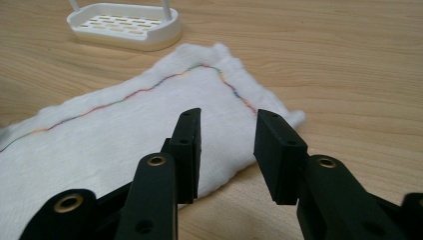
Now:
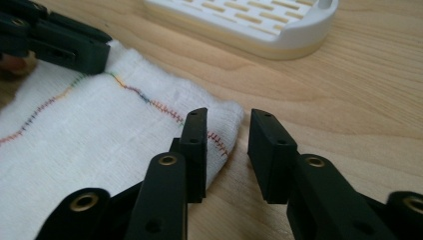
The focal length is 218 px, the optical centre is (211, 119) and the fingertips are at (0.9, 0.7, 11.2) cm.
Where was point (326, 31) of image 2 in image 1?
[177, 31]
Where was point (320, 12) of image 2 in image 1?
[168, 21]
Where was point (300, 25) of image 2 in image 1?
[158, 28]
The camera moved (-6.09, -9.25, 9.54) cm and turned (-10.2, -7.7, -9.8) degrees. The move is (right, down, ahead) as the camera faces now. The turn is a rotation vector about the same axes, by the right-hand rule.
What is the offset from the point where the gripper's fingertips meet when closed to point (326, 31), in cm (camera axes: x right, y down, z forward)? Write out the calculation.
Same point in image 1: (177, 31)
Lens distortion: small
With the camera's turn undone = (177, 31) rotated by (10.2, 7.7, 9.8) degrees = (225, -20)
Disparity in x = 225 - 326 = -101 px
Pixels from centre = 225 - 211 = 14 px
Depth = (focal length * move right - pixels from centre * move ahead) / disparity = (218 * (-6.09) - 14 * 9.54) / (-101) = (-1327.62 - 133.56) / (-101) = -1461.18 / (-101) = 14.5 cm
Right of the camera ≈ 7.8 cm
Down from the camera ≈ -5.9 cm
Offset = (right, down, depth) - fingertips = (7.8, -5.9, 14.5) - (0.9, 0.7, 11.2) = (6.9, -6.6, 3.3) cm
Between the fingers? no
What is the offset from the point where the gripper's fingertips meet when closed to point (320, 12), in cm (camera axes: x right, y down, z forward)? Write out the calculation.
Same point in image 1: (168, 21)
Lens distortion: small
With the camera's turn undone = (168, 21) rotated by (10.2, 7.7, 9.8) degrees = (217, -33)
Disparity in x = 217 - 320 = -103 px
Pixels from centre = 217 - 211 = 6 px
Depth = (focal length * move right - pixels from centre * move ahead) / disparity = (218 * (-6.09) - 6 * 9.54) / (-103) = (-1327.62 - 57.24) / (-103) = -1384.86 / (-103) = 13.4 cm
Right of the camera ≈ 6.8 cm
Down from the camera ≈ -6.7 cm
Offset = (right, down, depth) - fingertips = (6.8, -6.7, 13.4) - (0.9, 0.7, 11.2) = (5.9, -7.4, 2.2) cm
Between the fingers? no
